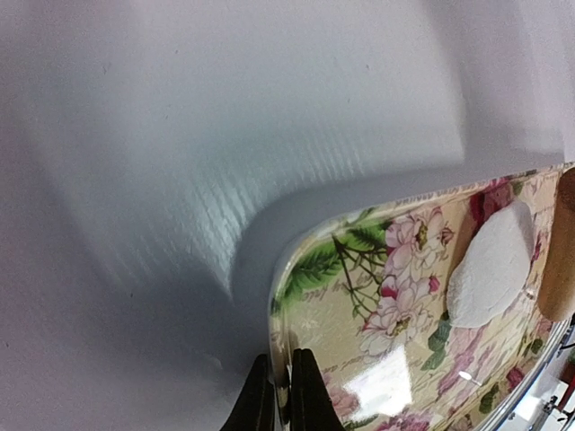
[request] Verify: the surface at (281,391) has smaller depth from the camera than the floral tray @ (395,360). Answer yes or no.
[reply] Yes
